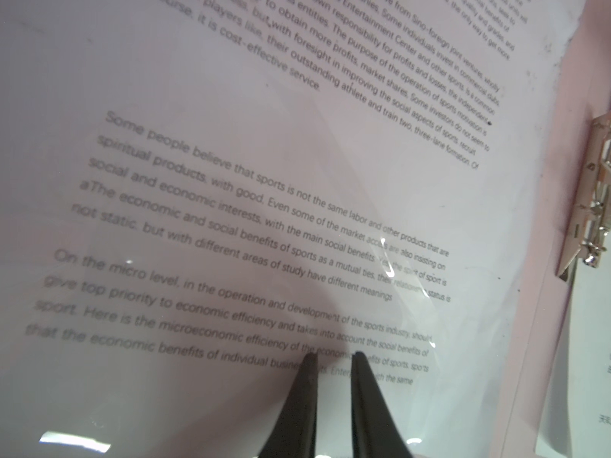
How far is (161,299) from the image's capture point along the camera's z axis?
3.58 inches

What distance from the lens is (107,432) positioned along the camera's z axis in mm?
89

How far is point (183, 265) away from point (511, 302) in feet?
0.537

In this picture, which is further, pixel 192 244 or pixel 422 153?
pixel 422 153

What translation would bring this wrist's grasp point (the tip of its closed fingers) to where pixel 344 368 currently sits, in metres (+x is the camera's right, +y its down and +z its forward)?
(0.009, 0.007, 0.016)

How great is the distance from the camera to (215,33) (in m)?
0.090

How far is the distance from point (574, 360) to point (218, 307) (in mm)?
219

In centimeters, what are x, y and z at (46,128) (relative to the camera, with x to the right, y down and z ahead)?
(-7.3, -2.7, 8.0)

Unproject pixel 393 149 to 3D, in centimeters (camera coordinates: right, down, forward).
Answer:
(3.9, -3.3, 10.9)

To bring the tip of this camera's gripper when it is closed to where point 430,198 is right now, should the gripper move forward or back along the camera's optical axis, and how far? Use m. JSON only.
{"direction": "forward", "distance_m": 0.021}

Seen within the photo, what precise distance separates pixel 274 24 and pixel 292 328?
0.108 meters

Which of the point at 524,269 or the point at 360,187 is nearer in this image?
the point at 360,187

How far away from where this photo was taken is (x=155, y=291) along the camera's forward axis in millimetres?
90

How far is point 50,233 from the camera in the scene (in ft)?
0.269

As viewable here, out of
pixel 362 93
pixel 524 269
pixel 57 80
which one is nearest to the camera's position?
pixel 57 80

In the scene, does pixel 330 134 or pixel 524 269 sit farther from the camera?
pixel 524 269

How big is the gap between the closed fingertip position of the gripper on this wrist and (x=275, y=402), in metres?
0.027

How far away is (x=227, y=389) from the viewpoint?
0.099m

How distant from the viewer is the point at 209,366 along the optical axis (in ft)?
0.318

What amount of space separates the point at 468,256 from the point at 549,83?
0.109 metres

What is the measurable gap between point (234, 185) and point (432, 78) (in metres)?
0.100

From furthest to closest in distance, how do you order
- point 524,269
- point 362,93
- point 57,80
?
point 524,269, point 362,93, point 57,80

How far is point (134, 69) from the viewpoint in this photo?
85mm

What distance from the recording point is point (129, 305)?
0.088 meters

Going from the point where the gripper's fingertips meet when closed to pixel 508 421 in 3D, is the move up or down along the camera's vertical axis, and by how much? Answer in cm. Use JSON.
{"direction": "down", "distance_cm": 5.4}

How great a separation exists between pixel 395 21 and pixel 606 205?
171 mm

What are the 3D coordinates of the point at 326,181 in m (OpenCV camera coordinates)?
(0.009, -0.018, 0.103)
